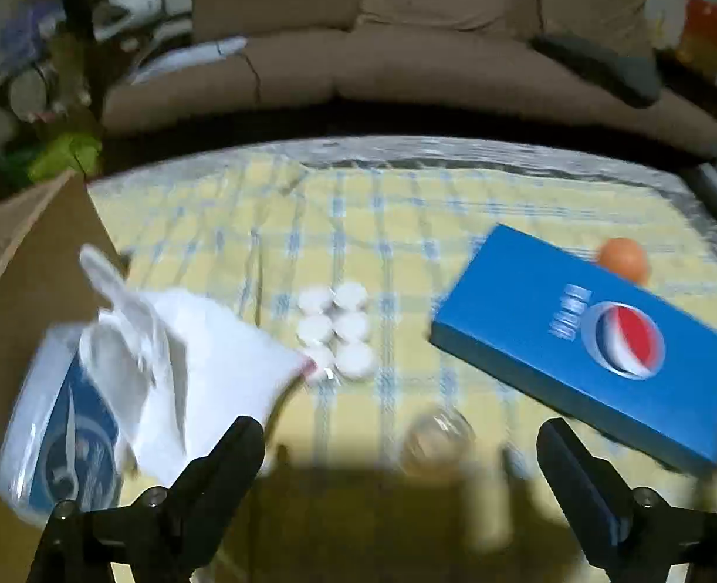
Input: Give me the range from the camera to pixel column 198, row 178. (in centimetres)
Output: 29.2 cm
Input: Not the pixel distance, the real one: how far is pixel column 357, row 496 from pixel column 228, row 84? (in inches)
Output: 31.0 in
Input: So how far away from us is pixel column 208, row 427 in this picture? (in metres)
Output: 0.134 m
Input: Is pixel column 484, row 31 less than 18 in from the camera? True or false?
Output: false
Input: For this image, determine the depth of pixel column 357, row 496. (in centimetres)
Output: 12.7 cm
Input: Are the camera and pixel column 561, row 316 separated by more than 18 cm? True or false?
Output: false
